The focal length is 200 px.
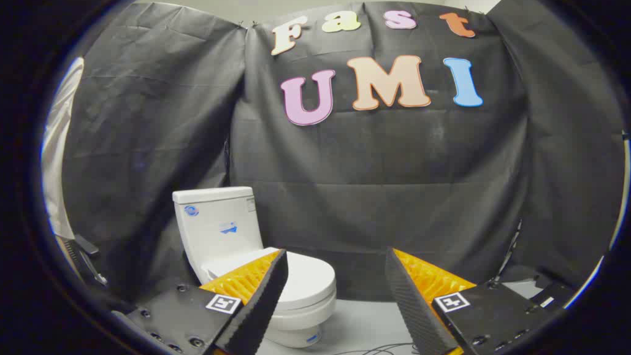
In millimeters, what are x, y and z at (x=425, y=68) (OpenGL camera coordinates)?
(486, 584, -691)

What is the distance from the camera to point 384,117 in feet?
2.589

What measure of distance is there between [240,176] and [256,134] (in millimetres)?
272

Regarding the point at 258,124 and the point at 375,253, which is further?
the point at 258,124

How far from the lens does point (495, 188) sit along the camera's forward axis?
625 mm

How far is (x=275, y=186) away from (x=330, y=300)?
682 mm

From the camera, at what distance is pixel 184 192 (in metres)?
0.598

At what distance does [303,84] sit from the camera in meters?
0.914

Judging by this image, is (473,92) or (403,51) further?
(403,51)

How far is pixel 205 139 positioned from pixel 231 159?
0.676 ft

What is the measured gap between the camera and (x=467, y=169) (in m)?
0.684

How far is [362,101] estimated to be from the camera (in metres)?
0.807

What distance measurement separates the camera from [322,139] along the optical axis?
910 millimetres

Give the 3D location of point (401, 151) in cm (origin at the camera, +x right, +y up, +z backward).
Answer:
(36.0, 12.5, -78.1)

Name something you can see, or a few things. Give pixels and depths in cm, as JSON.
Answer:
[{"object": "toilet lid", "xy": [306, 281], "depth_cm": 49.9}]

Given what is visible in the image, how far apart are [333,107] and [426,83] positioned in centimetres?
45.3

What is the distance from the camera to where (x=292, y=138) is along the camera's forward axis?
0.967m

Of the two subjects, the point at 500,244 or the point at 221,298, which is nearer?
the point at 221,298
